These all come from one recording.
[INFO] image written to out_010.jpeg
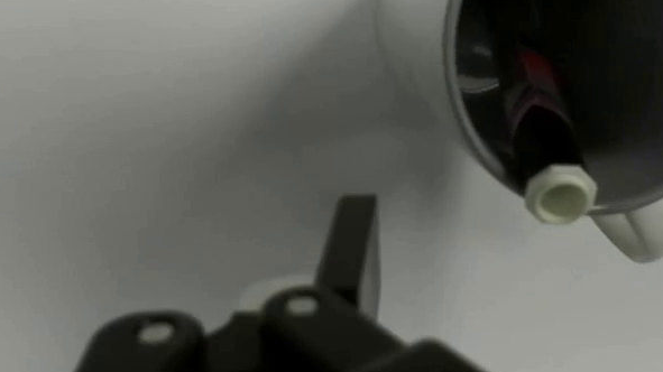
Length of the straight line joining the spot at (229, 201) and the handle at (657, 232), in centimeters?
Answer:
16 cm
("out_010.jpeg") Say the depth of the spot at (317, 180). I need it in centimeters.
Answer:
32 cm
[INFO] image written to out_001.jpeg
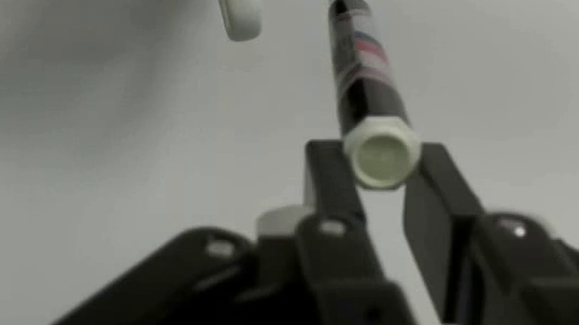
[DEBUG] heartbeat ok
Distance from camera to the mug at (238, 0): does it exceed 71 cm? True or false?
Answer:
False
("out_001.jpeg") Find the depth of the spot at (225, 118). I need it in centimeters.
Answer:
49 cm
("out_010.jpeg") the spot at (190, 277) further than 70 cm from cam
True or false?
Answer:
False
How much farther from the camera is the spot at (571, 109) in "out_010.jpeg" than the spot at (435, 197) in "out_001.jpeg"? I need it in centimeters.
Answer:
13 cm
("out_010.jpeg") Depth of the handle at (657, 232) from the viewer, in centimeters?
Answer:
23 cm
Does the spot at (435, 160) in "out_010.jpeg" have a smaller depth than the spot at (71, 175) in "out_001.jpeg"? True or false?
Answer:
True
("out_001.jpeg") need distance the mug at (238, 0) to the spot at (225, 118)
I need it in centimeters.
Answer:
13 cm
